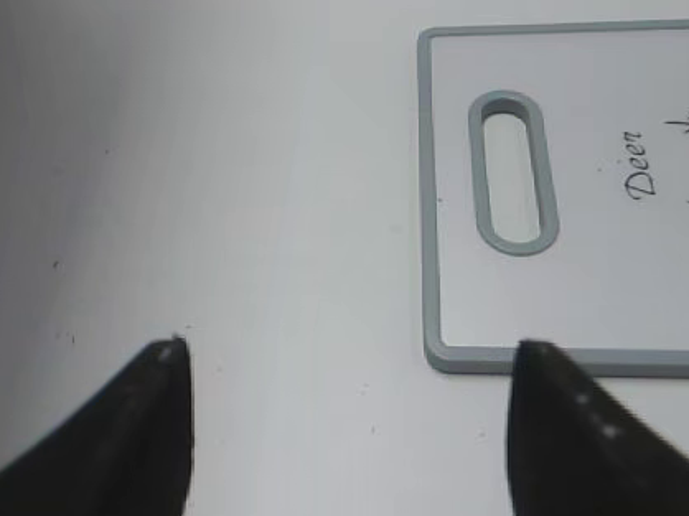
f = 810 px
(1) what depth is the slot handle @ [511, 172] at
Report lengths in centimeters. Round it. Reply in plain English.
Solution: Close to 42 centimetres.
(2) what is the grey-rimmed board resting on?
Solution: a white, speckled surface
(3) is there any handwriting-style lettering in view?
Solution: yes, there's some dark cursive-style lettering near the right side.
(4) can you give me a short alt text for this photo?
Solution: a white board with a grey rim lies on a white surface, with dark gripper fingers at the bottom edge.
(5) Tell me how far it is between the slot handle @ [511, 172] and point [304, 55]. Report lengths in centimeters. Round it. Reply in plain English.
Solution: Just about 15 centimetres.
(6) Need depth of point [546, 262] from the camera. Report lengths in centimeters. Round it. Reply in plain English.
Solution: About 38 centimetres from the camera.
